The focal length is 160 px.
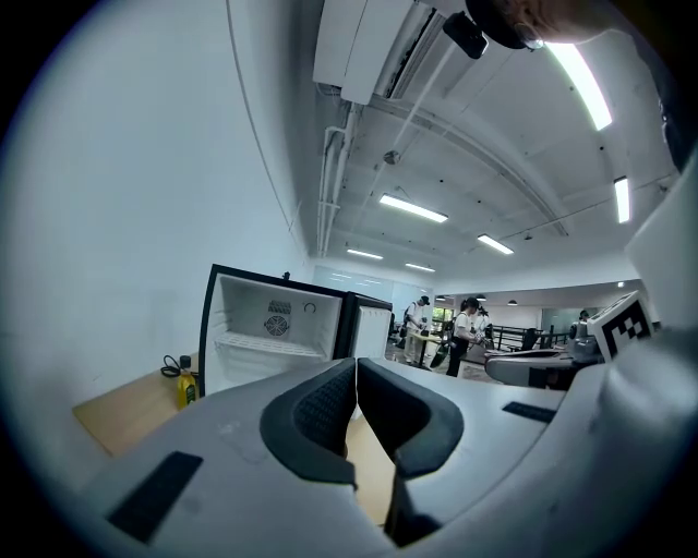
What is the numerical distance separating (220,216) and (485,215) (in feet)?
14.22

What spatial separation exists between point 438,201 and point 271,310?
3.52m

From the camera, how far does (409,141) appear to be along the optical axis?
181.7 centimetres

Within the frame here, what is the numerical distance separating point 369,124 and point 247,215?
1974mm

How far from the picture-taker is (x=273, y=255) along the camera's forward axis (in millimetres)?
1774

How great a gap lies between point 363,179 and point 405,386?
10.848 ft

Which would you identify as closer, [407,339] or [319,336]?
[319,336]

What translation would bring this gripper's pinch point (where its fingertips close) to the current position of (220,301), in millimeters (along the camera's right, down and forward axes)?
(-386, 15, 290)

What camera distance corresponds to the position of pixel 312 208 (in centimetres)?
314.8

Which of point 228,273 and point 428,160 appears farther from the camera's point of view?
point 428,160

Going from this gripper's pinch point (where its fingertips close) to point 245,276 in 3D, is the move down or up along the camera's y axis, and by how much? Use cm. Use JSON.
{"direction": "up", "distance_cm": 5.7}

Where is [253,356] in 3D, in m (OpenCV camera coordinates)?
(-0.382, 0.309, 0.548)

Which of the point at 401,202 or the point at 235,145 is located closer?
the point at 235,145

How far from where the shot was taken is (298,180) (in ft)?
6.30

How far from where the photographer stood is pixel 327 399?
7.4 cm

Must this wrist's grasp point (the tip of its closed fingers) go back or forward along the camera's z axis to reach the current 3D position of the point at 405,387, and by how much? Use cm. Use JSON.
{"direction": "back", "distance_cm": 4.2}

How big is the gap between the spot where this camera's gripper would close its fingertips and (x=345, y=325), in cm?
35.1

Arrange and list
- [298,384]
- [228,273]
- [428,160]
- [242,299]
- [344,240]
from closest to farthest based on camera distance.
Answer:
[298,384], [228,273], [242,299], [428,160], [344,240]

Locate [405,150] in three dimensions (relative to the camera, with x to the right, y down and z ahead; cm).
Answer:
(77.4, -184.9, 198.4)

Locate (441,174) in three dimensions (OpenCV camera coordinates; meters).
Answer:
(1.481, -1.711, 2.276)

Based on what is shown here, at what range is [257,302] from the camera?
57.0 cm

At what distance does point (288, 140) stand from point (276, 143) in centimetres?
26.8

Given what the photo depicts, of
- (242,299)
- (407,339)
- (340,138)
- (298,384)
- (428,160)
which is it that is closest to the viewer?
(298,384)

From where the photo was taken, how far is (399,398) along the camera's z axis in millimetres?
68

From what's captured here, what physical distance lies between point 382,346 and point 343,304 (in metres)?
0.36

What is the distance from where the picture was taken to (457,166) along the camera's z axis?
2.00 meters

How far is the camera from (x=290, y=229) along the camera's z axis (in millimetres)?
2243
